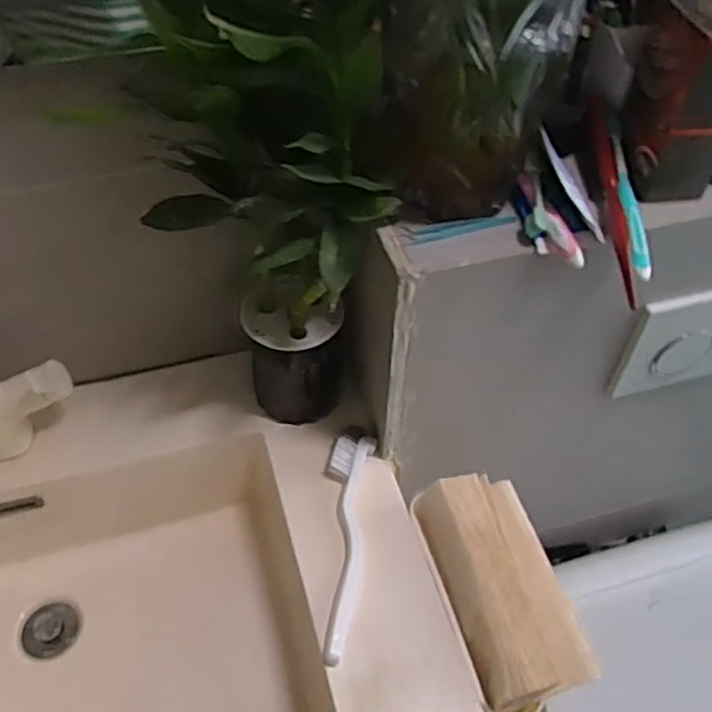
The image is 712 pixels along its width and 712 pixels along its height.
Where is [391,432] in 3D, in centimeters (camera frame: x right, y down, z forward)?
(3.8, 8.2, 73.1)

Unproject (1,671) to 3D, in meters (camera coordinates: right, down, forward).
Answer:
(-0.385, 0.342, 0.741)

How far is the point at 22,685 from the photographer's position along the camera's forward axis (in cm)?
73.3

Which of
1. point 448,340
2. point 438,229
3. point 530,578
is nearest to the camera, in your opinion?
point 438,229

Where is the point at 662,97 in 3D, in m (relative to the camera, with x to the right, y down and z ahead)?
(0.259, -0.219, 0.578)

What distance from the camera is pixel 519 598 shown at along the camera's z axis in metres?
0.621

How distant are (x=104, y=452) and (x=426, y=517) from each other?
1.222ft

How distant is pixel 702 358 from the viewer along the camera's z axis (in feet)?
2.583

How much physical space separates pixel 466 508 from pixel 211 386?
33.8cm

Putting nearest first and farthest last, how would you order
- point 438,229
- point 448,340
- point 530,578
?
point 438,229
point 530,578
point 448,340

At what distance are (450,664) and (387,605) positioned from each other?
0.078m

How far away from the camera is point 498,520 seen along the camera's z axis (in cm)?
68.2

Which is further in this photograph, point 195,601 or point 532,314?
point 195,601

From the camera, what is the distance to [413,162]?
560 millimetres

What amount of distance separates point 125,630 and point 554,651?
1.557ft

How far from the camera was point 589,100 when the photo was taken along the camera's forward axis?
65.7cm

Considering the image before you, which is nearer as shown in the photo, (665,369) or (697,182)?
(697,182)

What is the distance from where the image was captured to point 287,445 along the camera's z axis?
0.782 metres

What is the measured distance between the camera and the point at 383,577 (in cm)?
67.4

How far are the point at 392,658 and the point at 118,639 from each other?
0.333 m

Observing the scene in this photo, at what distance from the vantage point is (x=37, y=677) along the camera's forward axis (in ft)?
2.426

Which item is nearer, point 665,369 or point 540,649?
point 540,649

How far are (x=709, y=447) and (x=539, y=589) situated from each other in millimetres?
788
